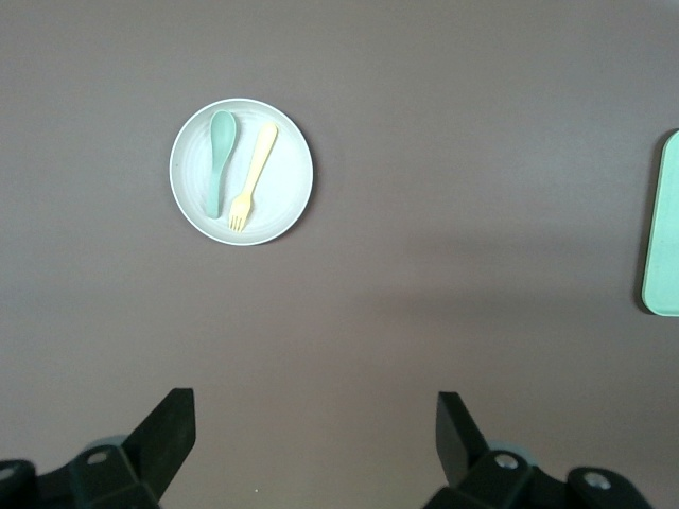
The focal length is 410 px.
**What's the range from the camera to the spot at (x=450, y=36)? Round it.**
55cm

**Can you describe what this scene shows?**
A round white plate holding a teal spoon and a pale yellow fork sits on a plain grey-brown surface. Part of a mint green object with rounded corners shows at the right edge. Two black gripper fingers reach in from the bottom of the view.

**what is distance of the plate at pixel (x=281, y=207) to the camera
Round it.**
59cm

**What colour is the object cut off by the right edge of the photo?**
Mint green

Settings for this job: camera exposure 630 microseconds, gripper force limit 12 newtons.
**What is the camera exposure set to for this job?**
The camera exposure is set to 630 microseconds.

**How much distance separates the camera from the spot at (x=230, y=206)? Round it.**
59cm

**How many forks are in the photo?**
There is one fork.

